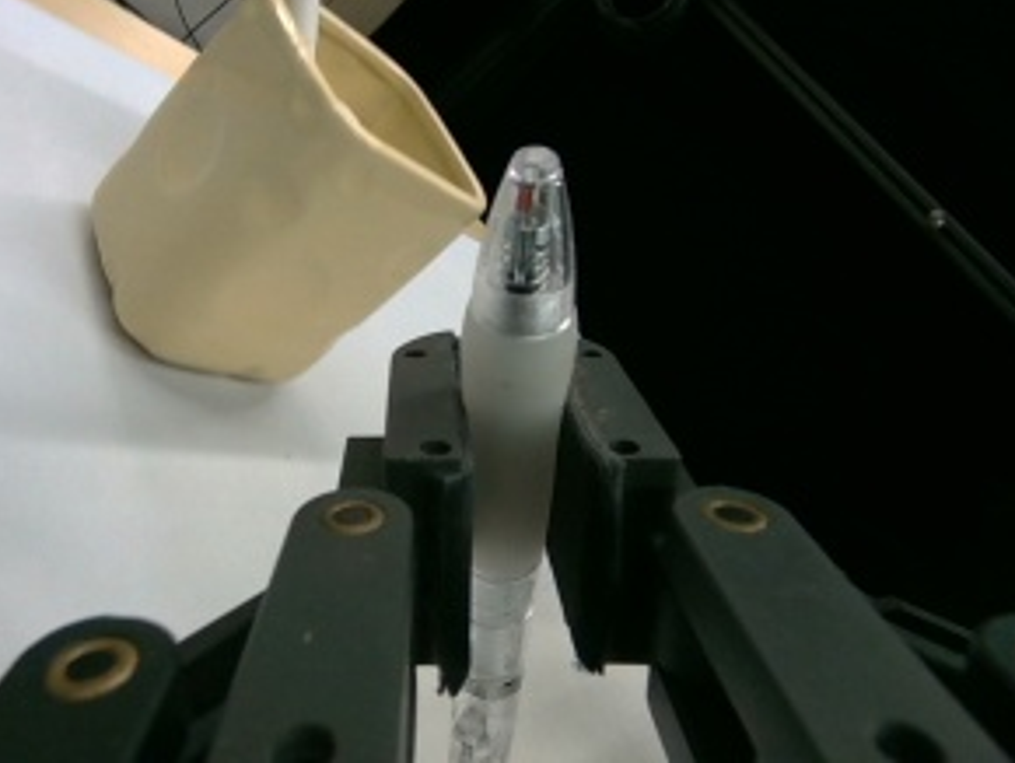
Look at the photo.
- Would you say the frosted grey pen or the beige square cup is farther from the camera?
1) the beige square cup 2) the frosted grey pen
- 1
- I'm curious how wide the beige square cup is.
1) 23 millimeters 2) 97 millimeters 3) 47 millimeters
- 2
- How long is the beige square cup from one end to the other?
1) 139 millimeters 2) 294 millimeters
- 1
